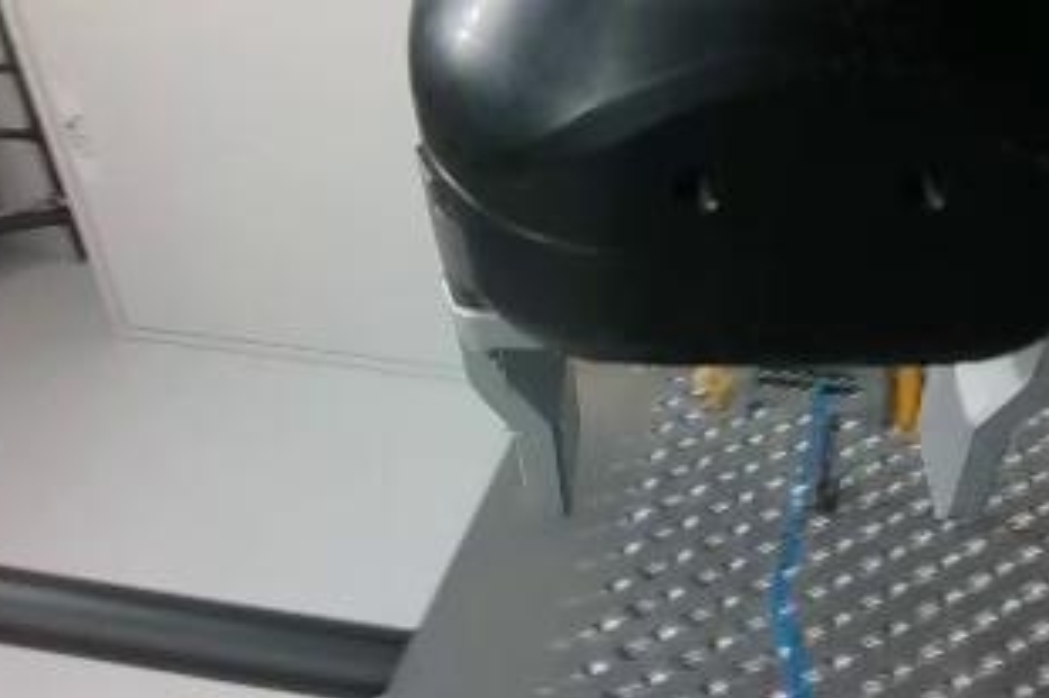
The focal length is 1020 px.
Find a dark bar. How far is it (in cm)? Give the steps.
Location: (328, 659)
Endpoints: (169, 670), (180, 600)
Span in pixels = sqrt((180 - 169)^2 + (670 - 600)^2) = 71 px
True span ≈ 2.6 cm
Distance from the camera = focal length * true span / span in pixels = 1020 * 2.6 / 71 = 37.4 cm
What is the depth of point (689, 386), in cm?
48.4
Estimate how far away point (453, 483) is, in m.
1.489
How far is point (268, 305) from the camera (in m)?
1.648
